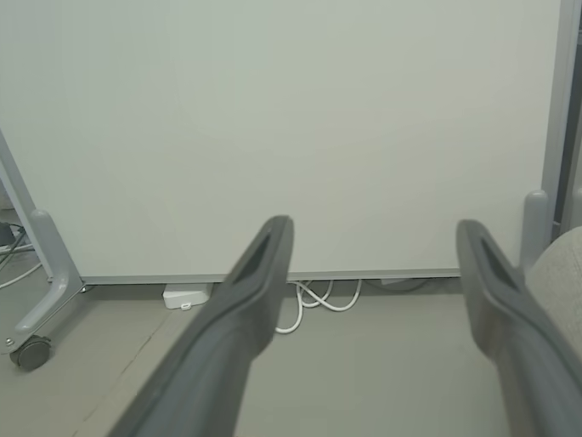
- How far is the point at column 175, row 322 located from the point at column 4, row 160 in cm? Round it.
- Close to 44 cm.
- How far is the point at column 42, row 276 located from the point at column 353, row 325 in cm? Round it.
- Close to 84 cm.
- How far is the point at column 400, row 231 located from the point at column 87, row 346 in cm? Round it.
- Close to 66 cm.
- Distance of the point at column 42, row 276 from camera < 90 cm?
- no
